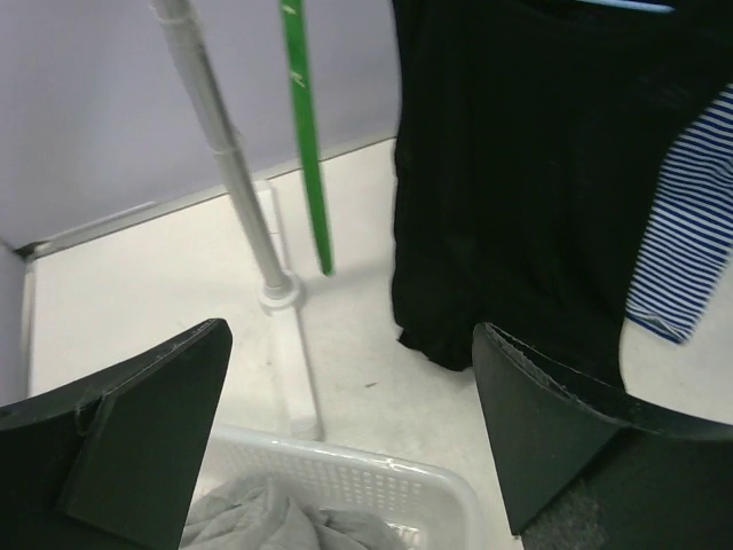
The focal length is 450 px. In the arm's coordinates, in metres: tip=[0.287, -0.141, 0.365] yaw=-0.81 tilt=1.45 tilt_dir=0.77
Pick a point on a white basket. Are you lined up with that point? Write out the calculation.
White basket: at (431, 507)
Spot straight below the gripper: (387, 467)
Offset right in the image ≈ 0.035 m
Offset up in the image ≈ -0.025 m
Image right, in the arm's axes = (cos(yaw), sin(yaw)) = (cos(-0.81), sin(-0.81)) = (0.689, -0.724)
Image up, in the arm's axes = (-sin(yaw), cos(yaw)) = (0.724, 0.689)
Move = offset right * image right + offset up * image up = 0.035 * (0.689, -0.724) + (-0.025) * (0.724, 0.689) = (0.006, -0.043) m
Target = tip + move = (0.287, -0.141) + (0.006, -0.043) = (0.293, -0.184) m
Length of the move = sqrt(0.006^2 + (-0.043)^2) = 0.043 m
Lined up (within 0.02 m)? 0.043 >= 0.02, so no
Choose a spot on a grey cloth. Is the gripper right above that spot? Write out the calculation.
Grey cloth: at (247, 515)
Spot straight below the gripper: (387, 467)
Offset right in the image ≈ -0.117 m
Offset up in the image ≈ -0.033 m
Image right, in the arm's axes = (cos(yaw), sin(yaw)) = (cos(-0.81), sin(-0.81)) = (0.689, -0.724)
Image up, in the arm's axes = (-sin(yaw), cos(yaw)) = (0.724, 0.689)
Move = offset right * image right + offset up * image up = -0.117 * (0.689, -0.724) + (-0.033) * (0.724, 0.689) = (-0.105, 0.062) m
Target = tip + move = (0.287, -0.141) + (-0.105, 0.062) = (0.182, -0.079) m
Length of the move = sqrt((-0.105)^2 + 0.062^2) = 0.122 m
Lined up (within 0.02 m)? 0.122 >= 0.02, so no
